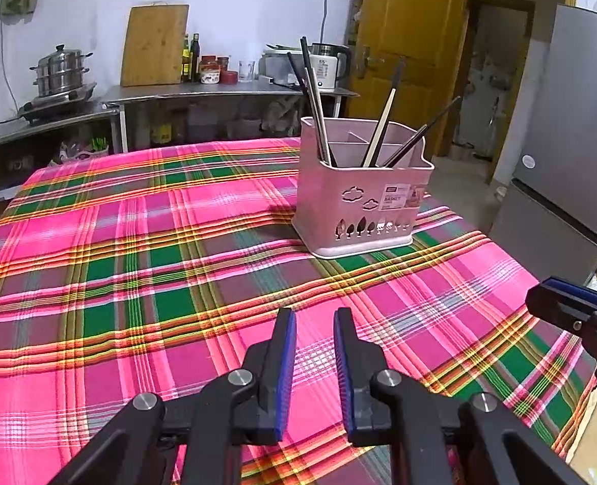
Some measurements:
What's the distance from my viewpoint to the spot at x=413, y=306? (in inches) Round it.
12 in
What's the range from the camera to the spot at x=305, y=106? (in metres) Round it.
1.68 m
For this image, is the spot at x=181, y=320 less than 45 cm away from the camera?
yep
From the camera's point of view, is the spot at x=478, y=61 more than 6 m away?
nope
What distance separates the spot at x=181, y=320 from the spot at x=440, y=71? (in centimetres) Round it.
212 cm
